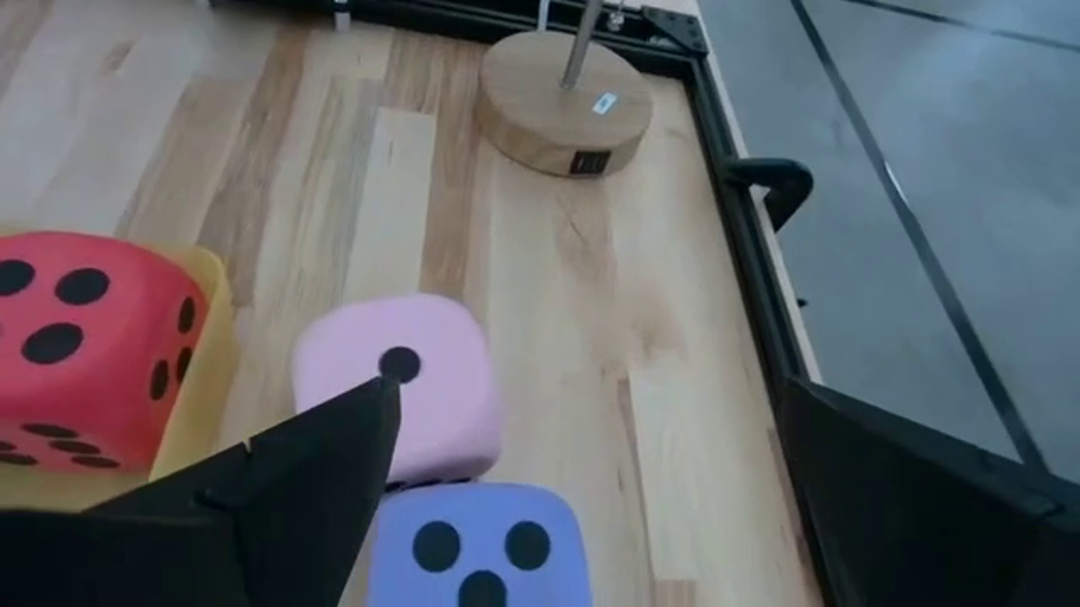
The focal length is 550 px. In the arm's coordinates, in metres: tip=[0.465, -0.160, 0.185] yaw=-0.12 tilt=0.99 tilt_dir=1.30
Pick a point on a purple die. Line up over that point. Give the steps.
Purple die: at (478, 540)
Going straight down, the gripper lands at: (499, 528)
Gap right in the picture ≈ -0.007 m
Gap up in the picture ≈ -0.005 m
Picture right, in the arm's axes = (cos(yaw), sin(yaw)) = (cos(-0.12), sin(-0.12)) = (0.993, -0.120)
Picture up, in the arm's axes = (-sin(yaw), cos(yaw)) = (0.120, 0.993)
Move = gap right × picture right + gap up × picture up = -0.007 × (0.993, -0.120) + (-0.005) × (0.120, 0.993) = (-0.008, -0.004) m
Goal = tip + move = (0.465, -0.160) + (-0.008, -0.004) = (0.457, -0.164) m
Length of the move = √((-0.008)² + (-0.004)²) = 0.009 m
Lined up already (within 0.02 m)? 0.009 < 0.02, so yes
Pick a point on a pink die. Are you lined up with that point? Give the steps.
Pink die: at (410, 338)
Going straight down, the gripper lands at: (499, 528)
Gap right in the picture ≈ -0.042 m
Gap up in the picture ≈ 0.073 m
Picture right, in the arm's axes = (cos(yaw), sin(yaw)) = (cos(-0.12), sin(-0.12)) = (0.993, -0.120)
Picture up, in the arm's axes = (-sin(yaw), cos(yaw)) = (0.120, 0.993)
Move = gap right × picture right + gap up × picture up = -0.042 × (0.993, -0.120) + 0.073 × (0.120, 0.993) = (-0.033, 0.078) m
Goal = tip + move = (0.465, -0.160) + (-0.033, 0.078) = (0.432, -0.082) m
Length of the move = √((-0.033)² + 0.078²) = 0.085 m
Lined up (within 0.02 m)? 0.085 ≥ 0.02, so no
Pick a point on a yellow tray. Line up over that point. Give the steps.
Yellow tray: at (36, 488)
Going straight down, the gripper lands at: (499, 528)
Gap right in the picture ≈ -0.194 m
Gap up in the picture ≈ 0.023 m
Picture right, in the arm's axes = (cos(yaw), sin(yaw)) = (cos(-0.12), sin(-0.12)) = (0.993, -0.120)
Picture up, in the arm's axes = (-sin(yaw), cos(yaw)) = (0.120, 0.993)
Move = gap right × picture right + gap up × picture up = -0.194 × (0.993, -0.120) + 0.023 × (0.120, 0.993) = (-0.190, 0.046) m
Goal = tip + move = (0.465, -0.160) + (-0.190, 0.046) = (0.275, -0.114) m
Length of the move = √((-0.190)² + 0.046²) = 0.195 m
Lined up already (within 0.02 m)? 0.195 ≥ 0.02, so no
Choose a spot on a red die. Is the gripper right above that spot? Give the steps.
Red die: at (103, 306)
Going straight down, the gripper lands at: (499, 528)
Gap right in the picture ≈ -0.158 m
Gap up in the picture ≈ 0.071 m
Picture right, in the arm's axes = (cos(yaw), sin(yaw)) = (cos(-0.12), sin(-0.12)) = (0.993, -0.120)
Picture up, in the arm's axes = (-sin(yaw), cos(yaw)) = (0.120, 0.993)
Move = gap right × picture right + gap up × picture up = -0.158 × (0.993, -0.120) + 0.071 × (0.120, 0.993) = (-0.148, 0.089) m
Goal = tip + move = (0.465, -0.160) + (-0.148, 0.089) = (0.317, -0.071) m
Length of the move = √((-0.148)² + 0.089²) = 0.173 m
Lined up (within 0.02 m)? 0.173 ≥ 0.02, so no
